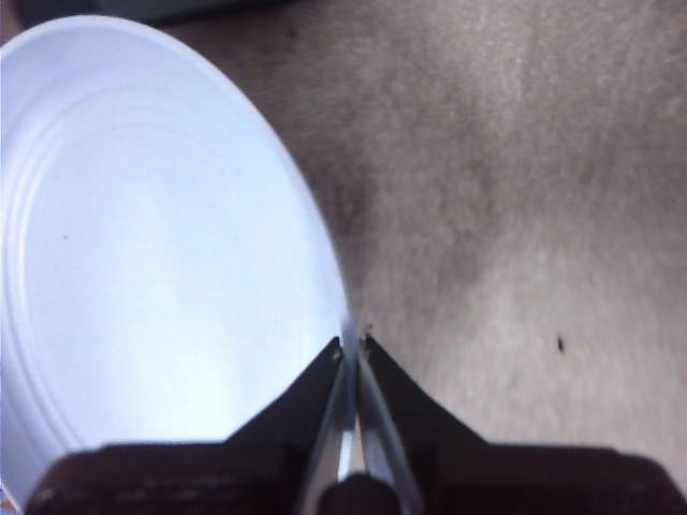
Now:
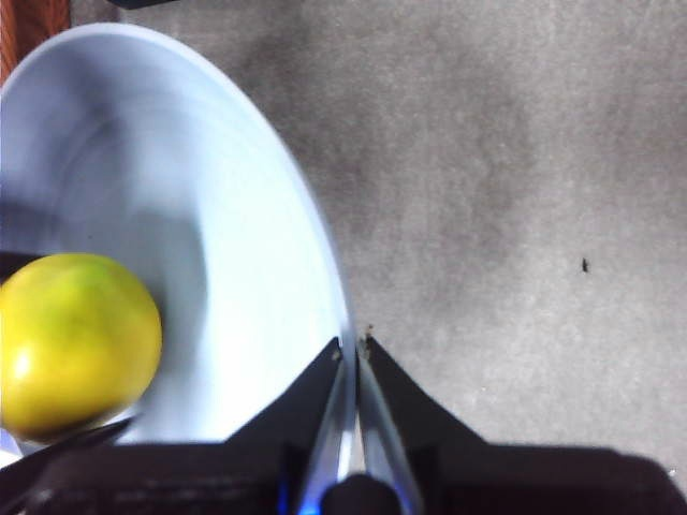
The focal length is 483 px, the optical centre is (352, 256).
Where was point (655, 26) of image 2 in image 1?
[632, 86]
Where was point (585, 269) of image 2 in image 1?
[561, 350]
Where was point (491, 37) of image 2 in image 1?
[453, 93]
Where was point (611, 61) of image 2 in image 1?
[584, 124]
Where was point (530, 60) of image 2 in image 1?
[496, 120]
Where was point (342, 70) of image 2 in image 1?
[294, 123]
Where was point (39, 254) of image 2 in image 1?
out of view
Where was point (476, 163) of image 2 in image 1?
[440, 230]
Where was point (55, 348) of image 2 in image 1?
out of view
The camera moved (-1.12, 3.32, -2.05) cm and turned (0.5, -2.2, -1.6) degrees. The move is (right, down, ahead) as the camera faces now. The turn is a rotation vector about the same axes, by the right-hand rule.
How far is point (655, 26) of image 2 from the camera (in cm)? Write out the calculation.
In image 1: (632, 86)
Lens distortion: small
With the camera's turn undone = (632, 86) rotated by (-0.5, 2.2, 1.6) degrees = (661, 95)
Shift in y = 95 - 26 = 69 px
Pixels from centre = 95 - 256 = -161 px
Depth = (focal length · move down - pixels from centre · move ahead) / shift = (483 · 3.32 - (-161) · (-2.05)) / 69 = (1603.56 - 330.05) / 69 = 1273.51 / 69 = 18.5 cm
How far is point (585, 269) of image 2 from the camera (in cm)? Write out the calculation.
In image 1: (561, 350)
Lens distortion: small
With the camera's turn undone = (561, 350) rotated by (-0.5, 2.2, 1.6) degrees = (581, 362)
Shift in y = 362 - 269 = 93 px
Pixels from centre = 362 - 256 = 106 px
Depth = (focal length · move down - pixels from centre · move ahead) / shift = (483 · 3.32 - 106 · (-2.05)) / 93 = (1603.56 - (-217.3)) / 93 = 1820.86 / 93 = 19.6 cm
